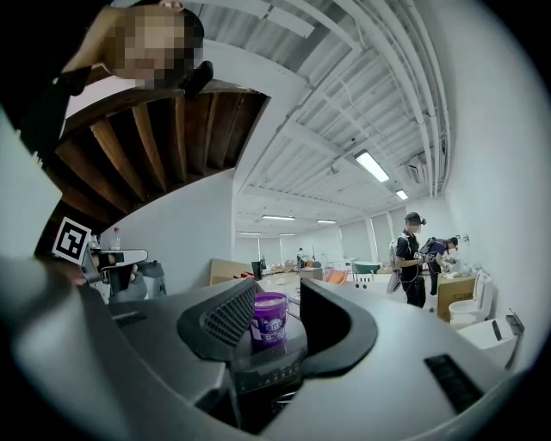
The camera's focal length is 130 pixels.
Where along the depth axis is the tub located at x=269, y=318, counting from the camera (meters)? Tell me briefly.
Around 0.35 metres.
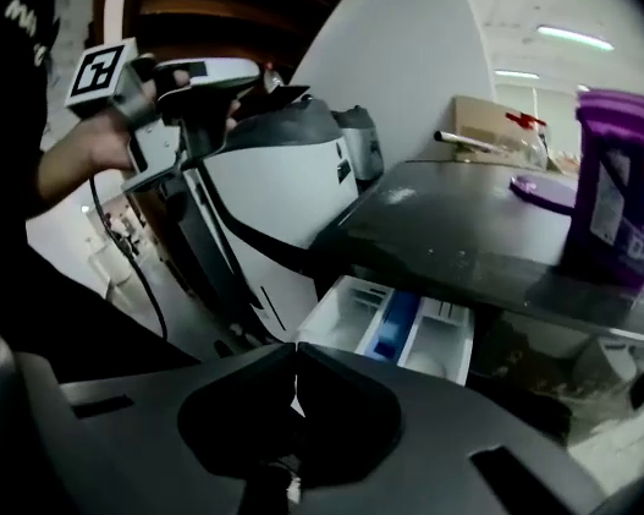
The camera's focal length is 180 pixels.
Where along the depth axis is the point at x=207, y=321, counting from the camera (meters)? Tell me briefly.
Around 1.45 metres.
